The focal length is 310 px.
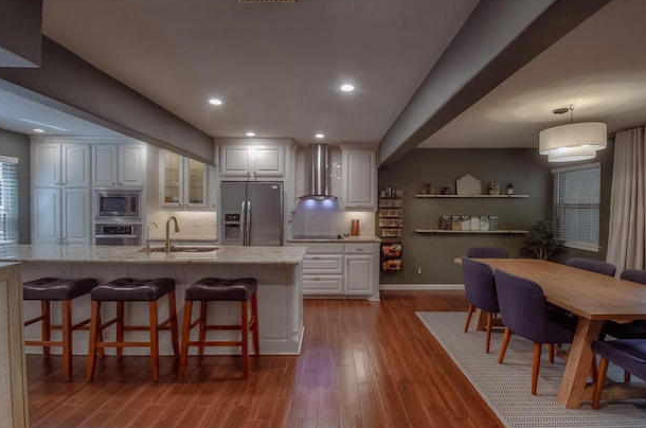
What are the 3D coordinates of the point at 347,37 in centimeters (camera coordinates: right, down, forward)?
(15, -106, 182)

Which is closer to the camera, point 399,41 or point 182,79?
point 399,41

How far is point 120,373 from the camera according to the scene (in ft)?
8.51

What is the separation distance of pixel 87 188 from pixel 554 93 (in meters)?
5.82

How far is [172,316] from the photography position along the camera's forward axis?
2.73 meters

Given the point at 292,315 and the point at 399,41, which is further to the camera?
the point at 292,315

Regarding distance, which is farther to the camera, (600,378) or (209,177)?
(209,177)

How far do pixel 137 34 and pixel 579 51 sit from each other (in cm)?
276

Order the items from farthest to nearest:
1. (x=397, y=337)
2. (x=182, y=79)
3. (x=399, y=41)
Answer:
(x=397, y=337), (x=182, y=79), (x=399, y=41)

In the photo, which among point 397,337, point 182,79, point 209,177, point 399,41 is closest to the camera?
point 399,41

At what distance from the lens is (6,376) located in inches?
47.3

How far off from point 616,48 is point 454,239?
3.72 m

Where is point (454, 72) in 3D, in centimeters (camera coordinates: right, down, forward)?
(79, -85, 181)

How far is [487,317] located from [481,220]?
236 cm

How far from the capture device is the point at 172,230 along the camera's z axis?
5.05 m

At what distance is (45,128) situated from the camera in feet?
13.6

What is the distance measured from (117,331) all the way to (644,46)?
441cm

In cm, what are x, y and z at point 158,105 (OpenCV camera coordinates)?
(-169, -111, 314)

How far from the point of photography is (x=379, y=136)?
14.4 ft

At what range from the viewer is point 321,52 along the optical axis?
200cm

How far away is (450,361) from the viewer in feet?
9.17

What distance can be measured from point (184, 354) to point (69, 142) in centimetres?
395

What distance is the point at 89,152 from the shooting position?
4.53 meters
